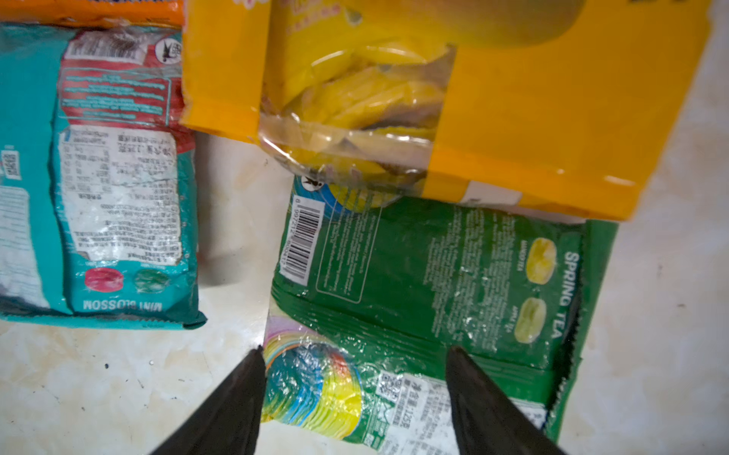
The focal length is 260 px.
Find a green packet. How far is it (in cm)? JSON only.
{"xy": [403, 277], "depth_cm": 10.7}
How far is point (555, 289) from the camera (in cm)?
10.5
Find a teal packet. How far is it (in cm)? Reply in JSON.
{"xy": [100, 193], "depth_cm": 11.3}
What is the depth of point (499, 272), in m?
0.10
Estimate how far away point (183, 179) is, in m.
0.12
